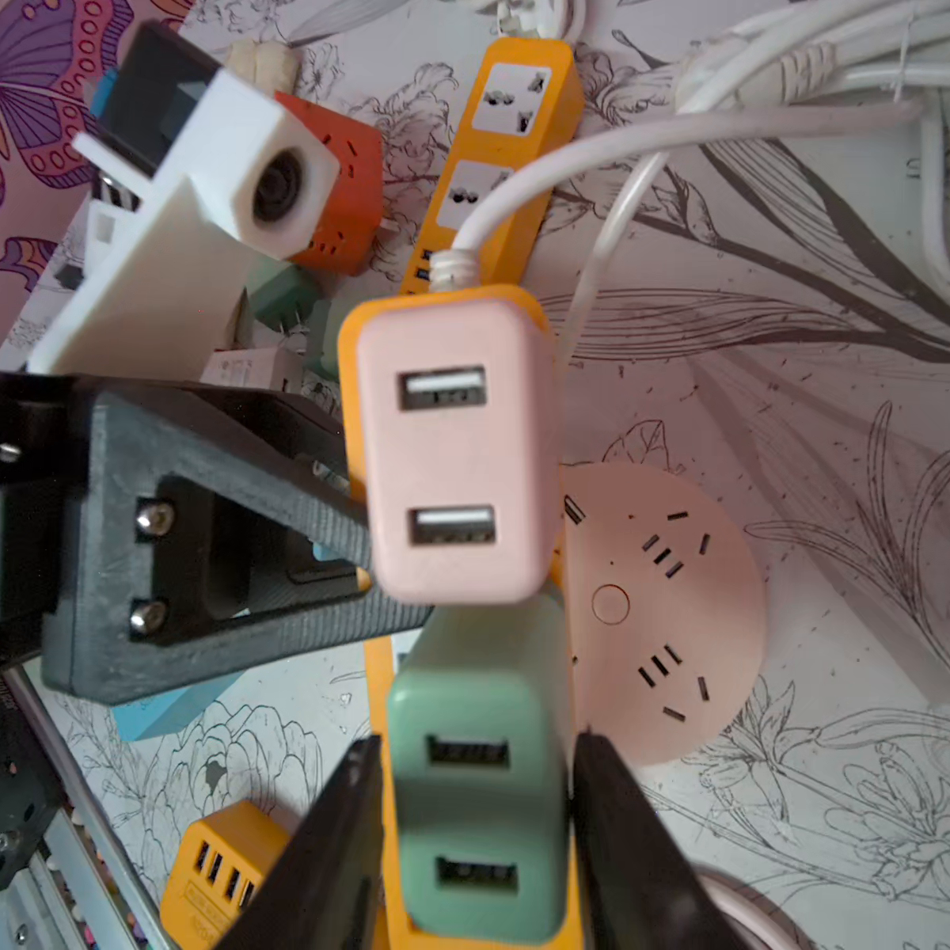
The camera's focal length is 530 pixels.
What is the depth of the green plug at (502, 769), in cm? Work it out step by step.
True size ~ 2.6 cm
Opposite edges: (393, 769), (567, 769)
Apparent size = 567 - 393 = 174 px
Depth = focal length * true size / apparent size = 530 * 2.6 / 174 = 7.9 cm
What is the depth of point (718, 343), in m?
0.244
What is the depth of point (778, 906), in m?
0.193
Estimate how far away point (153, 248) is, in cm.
12.5
